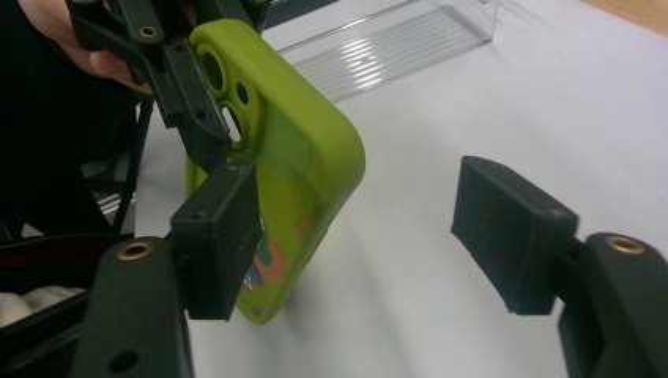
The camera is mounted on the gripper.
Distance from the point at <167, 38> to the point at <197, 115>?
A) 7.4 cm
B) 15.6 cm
A
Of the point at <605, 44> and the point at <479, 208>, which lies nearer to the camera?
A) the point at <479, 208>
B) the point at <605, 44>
A
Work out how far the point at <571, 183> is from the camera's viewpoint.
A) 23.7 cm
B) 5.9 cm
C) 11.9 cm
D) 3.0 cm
A
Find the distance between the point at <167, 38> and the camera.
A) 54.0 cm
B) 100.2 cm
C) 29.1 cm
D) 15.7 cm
D
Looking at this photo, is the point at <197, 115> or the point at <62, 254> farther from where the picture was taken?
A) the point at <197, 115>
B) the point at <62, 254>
B
